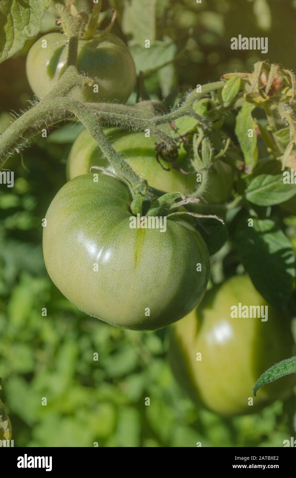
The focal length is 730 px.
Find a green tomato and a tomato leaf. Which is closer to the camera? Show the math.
Green tomato: at (120, 257), depth ≈ 30.6 cm
Tomato leaf: at (247, 134), depth ≈ 36.3 cm
Compare the depths: 30.6 < 36.3
Closer to the camera: green tomato
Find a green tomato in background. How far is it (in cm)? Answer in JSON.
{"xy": [150, 165], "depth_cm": 35.8}
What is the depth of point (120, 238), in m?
0.309
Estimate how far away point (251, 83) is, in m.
0.345
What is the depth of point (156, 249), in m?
0.308
